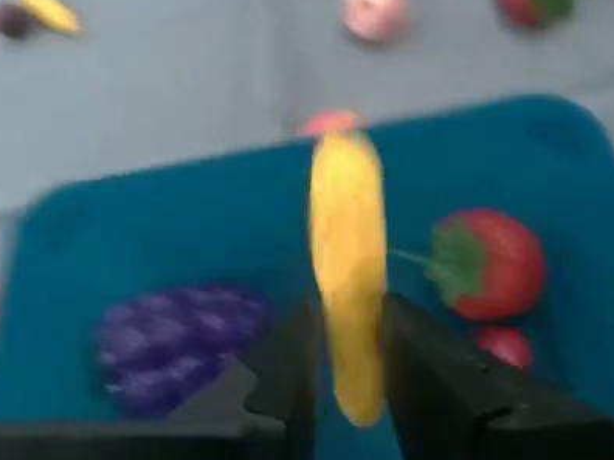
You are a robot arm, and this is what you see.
[request] How far forward along the tool axis does the strawberry located at (489, 262) sit relative to the gripper's fingertips? Give it in inches.
[reply] 2.1
[request] What lateral offset do the fingertips have to make up to be aligned with the strawberry located at (489, 262)? Give it in inches.
[reply] 2.0 right
[request] What move in the plane normal to the approach direction makes the tool tip face the yellow banana located at (344, 293) head-on? Give it in inches.
[reply] 0.1 left, 0.3 up
